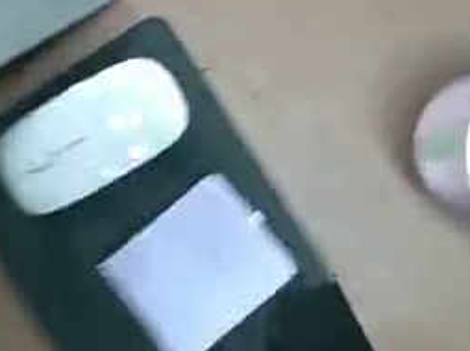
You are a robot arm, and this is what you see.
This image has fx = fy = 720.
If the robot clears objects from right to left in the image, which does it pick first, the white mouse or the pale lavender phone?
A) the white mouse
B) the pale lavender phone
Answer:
B)
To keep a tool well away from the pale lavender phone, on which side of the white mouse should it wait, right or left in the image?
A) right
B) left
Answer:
B)
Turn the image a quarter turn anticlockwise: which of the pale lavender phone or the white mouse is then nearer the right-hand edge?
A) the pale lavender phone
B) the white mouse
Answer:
A)
